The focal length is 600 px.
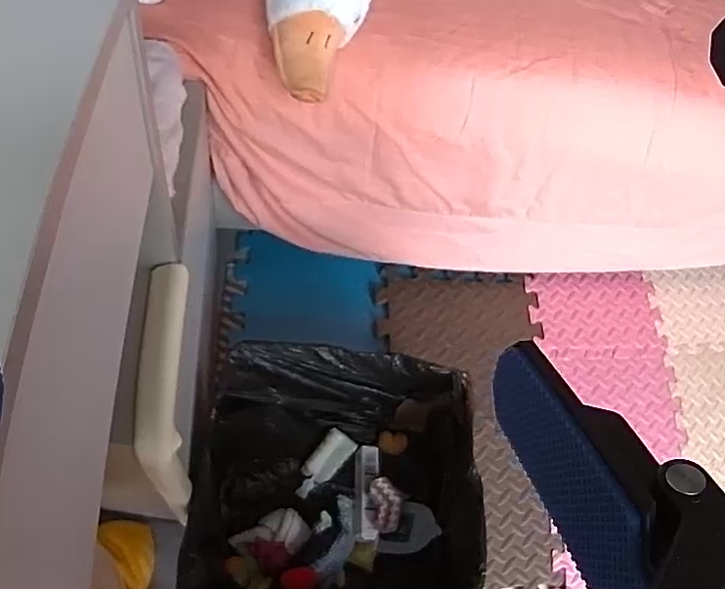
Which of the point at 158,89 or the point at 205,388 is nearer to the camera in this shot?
the point at 158,89

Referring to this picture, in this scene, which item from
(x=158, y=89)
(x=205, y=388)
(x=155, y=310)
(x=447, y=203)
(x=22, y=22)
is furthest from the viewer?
(x=447, y=203)

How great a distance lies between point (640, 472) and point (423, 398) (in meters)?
0.761

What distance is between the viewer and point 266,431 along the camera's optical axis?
0.838 metres

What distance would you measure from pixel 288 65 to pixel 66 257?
0.496m

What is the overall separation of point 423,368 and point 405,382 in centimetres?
4.2

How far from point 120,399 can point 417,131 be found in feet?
1.725

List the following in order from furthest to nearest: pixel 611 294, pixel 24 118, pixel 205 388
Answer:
pixel 611 294 → pixel 205 388 → pixel 24 118

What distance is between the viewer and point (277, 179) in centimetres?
84.7

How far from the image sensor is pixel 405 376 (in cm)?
80.1

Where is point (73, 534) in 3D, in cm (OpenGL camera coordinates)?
(-13.4, -12.4, -25.7)

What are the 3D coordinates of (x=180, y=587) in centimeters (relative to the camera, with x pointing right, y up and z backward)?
(-18.8, -34.1, -60.8)

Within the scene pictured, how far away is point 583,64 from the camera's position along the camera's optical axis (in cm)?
79.4

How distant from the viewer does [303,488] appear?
867 millimetres

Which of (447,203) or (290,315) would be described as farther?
(290,315)

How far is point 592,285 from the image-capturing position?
1.157 m

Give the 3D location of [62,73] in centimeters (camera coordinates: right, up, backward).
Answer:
(-14.4, 10.5, -25.2)

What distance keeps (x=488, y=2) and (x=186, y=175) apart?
0.533 metres

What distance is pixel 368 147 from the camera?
32.20 inches

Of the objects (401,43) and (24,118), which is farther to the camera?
(401,43)

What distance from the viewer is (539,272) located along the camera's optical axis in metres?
1.116

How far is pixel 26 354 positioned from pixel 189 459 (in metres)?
0.540

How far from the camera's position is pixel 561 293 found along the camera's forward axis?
113.6 centimetres
